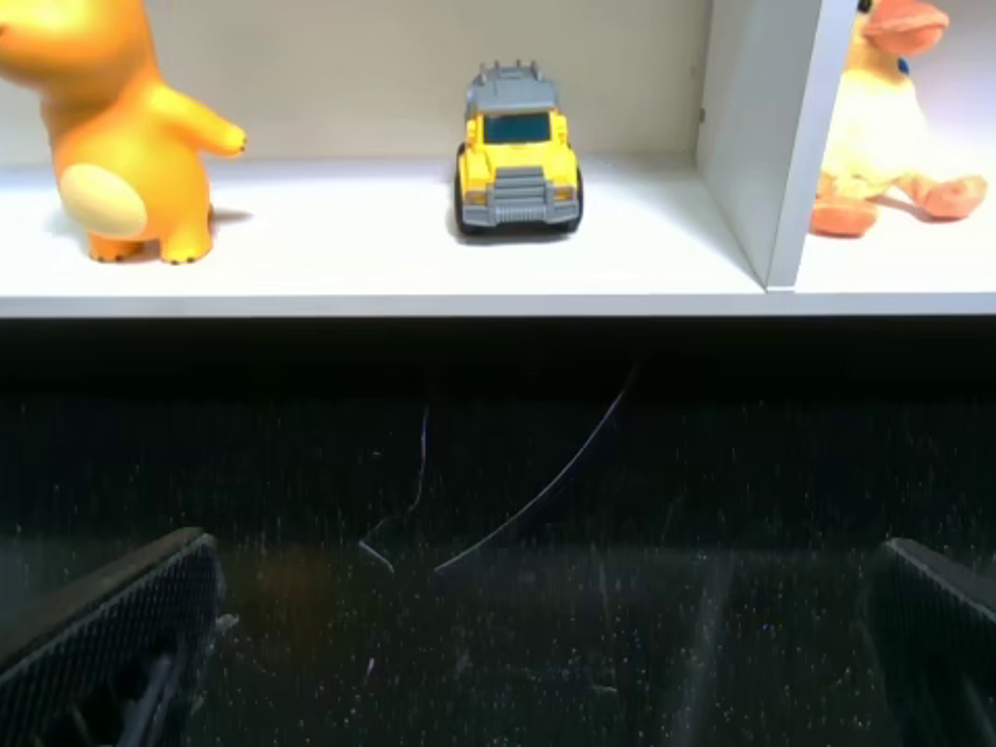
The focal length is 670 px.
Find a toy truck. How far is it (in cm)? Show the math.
Location: (519, 173)
Edges: (459, 149), (571, 149)
Size in pixels = 571 - 459 = 112 px
Actual size ≈ 5.4 cm
Distance from the camera = focal length * actual size / size in pixels = 670 * 5.4 / 112 = 32.3 cm
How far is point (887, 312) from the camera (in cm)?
28.9
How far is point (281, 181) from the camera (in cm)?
42.3
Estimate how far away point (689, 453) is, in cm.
35.3
